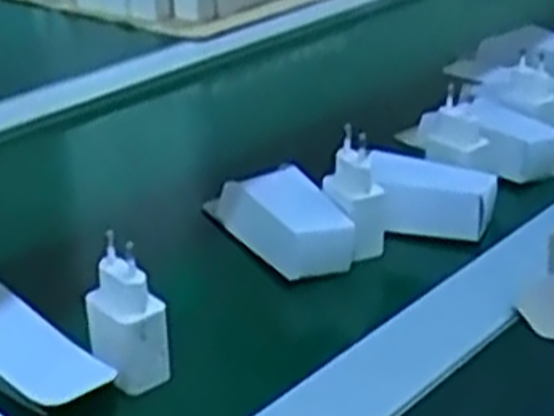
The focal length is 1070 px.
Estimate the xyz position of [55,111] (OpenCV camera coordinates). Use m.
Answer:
(-0.256, -0.111, 1.240)

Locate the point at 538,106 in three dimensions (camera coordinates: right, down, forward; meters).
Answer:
(0.198, -0.077, 0.812)

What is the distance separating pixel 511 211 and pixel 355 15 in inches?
28.14

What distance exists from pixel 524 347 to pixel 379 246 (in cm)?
15.1

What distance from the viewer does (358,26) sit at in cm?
147.6

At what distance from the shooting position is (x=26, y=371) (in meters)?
0.511

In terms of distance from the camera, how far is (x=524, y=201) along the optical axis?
76.8cm

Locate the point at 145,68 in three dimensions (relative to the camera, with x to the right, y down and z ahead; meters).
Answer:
(-0.141, -0.149, 1.146)

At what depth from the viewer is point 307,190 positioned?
2.227ft

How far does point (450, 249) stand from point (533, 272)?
0.262ft

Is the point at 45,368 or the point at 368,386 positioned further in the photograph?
the point at 368,386

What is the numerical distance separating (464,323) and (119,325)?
21.5cm

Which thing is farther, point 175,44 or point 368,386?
point 175,44

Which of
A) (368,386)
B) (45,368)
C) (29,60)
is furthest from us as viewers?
(29,60)

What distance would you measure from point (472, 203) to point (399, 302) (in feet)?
0.283

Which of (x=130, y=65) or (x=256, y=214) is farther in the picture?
(x=130, y=65)

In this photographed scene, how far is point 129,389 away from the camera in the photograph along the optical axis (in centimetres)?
54.6

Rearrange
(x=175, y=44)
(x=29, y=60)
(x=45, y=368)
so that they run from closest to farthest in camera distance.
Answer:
(x=45, y=368) < (x=175, y=44) < (x=29, y=60)

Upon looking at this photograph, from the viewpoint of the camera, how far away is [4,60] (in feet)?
4.615

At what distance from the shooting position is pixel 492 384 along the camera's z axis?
0.558m

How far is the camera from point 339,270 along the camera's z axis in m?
0.648

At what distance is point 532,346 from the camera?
1.811 ft

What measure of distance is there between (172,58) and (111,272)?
0.611 metres
